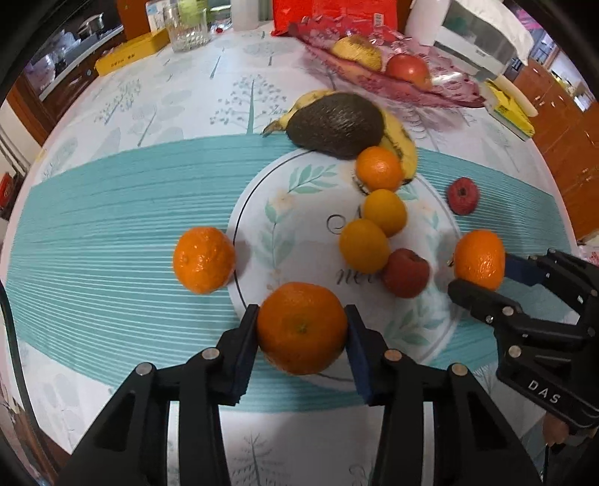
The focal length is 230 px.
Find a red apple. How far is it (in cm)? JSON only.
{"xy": [406, 274], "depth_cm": 13.2}
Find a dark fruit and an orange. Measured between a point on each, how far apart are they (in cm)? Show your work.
Dark fruit: at (462, 194), depth ~ 16.4 cm
Orange: at (302, 321), depth ~ 9.4 cm
Gap in the image plane ~ 16.8 cm
Depth gap = 16.4 - 9.4 = 7.0 cm
Total distance = sqrt(gap in the image plane**2 + depth gap**2) = sqrt(16.8**2 + 7.0**2) = 18.2 cm
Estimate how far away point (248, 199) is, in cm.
17.2
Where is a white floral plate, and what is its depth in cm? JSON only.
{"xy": [288, 220], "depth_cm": 16.8}
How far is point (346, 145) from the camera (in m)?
0.16
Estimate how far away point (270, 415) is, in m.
0.12
